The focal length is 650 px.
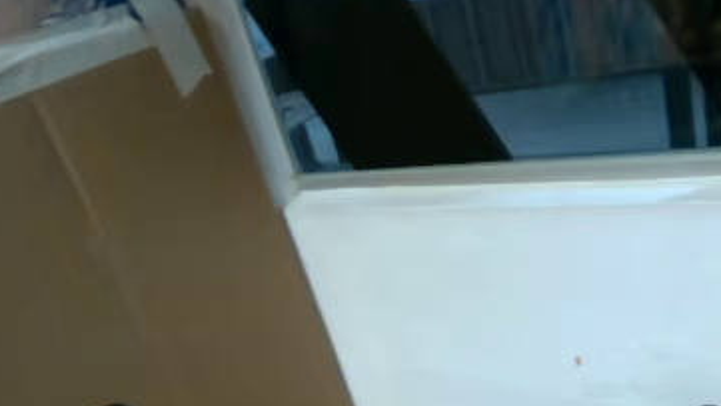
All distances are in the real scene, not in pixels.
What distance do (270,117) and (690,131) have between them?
46.9cm

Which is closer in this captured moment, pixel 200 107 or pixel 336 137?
pixel 200 107

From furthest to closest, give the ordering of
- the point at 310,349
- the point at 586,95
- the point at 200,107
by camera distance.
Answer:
the point at 310,349 > the point at 200,107 > the point at 586,95

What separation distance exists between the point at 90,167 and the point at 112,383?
207 mm

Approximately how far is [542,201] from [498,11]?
181mm

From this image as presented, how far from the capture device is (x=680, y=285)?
22.20 inches

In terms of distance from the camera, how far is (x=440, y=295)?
73.6 cm

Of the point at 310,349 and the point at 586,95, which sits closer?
the point at 586,95

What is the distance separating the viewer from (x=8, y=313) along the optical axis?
1.855 ft

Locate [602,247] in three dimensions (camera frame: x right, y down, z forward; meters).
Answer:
(0.227, 0.041, 0.592)

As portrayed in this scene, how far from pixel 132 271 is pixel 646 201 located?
48.8cm

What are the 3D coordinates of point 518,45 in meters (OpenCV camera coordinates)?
(0.147, -0.146, 0.593)

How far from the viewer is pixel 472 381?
76.5 cm

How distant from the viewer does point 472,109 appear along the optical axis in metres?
0.652

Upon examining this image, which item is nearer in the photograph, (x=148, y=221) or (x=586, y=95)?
(x=586, y=95)

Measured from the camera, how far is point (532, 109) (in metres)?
0.614

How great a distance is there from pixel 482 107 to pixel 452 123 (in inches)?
1.58

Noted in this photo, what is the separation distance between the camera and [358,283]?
805 mm

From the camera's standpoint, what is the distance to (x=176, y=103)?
695mm

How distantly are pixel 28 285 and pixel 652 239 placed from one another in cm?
54.8

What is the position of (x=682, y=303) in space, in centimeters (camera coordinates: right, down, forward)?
(29.3, 9.1, 56.9)

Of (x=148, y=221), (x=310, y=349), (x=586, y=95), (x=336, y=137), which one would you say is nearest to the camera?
(x=586, y=95)

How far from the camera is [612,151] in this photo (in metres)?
0.585
